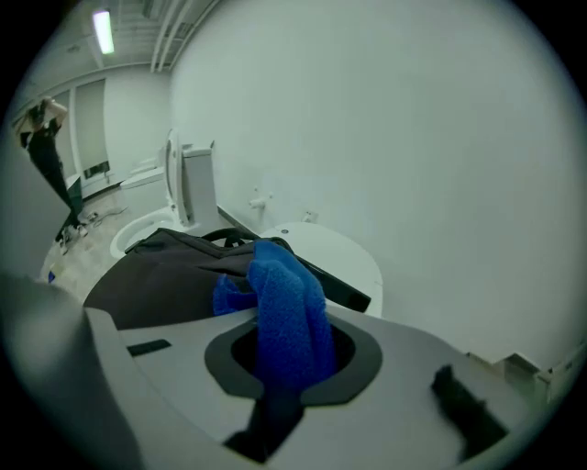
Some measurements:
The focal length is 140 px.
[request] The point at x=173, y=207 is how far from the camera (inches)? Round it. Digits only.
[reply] 25
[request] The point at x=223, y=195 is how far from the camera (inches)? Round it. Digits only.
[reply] 45
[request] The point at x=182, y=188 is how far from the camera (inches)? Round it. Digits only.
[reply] 18
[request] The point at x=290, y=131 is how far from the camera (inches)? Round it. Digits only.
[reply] 22
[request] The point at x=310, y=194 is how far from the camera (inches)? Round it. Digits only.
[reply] 25
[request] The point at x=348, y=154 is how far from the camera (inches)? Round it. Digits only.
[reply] 18
